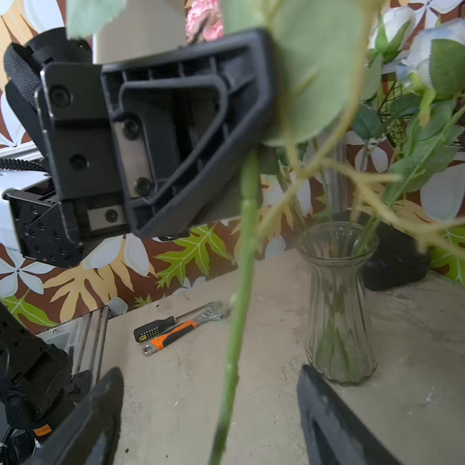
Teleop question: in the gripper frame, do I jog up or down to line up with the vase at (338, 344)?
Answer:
down
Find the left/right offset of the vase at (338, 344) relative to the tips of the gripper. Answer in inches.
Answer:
7.3 right
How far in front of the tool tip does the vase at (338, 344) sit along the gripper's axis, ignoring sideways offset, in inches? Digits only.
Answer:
8.2
